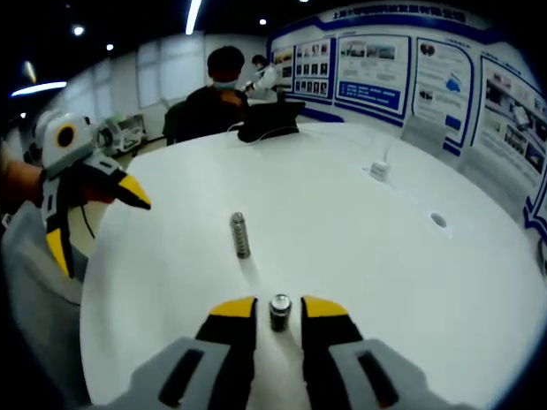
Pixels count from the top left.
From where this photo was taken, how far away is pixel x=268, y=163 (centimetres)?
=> 42.0 centimetres
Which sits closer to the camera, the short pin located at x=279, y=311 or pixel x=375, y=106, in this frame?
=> the short pin located at x=279, y=311
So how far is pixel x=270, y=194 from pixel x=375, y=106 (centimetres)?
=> 235.0 centimetres
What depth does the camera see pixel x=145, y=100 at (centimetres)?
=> 293.9 centimetres
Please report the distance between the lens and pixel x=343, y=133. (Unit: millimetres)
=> 692 millimetres
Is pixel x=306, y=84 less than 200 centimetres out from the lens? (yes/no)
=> no
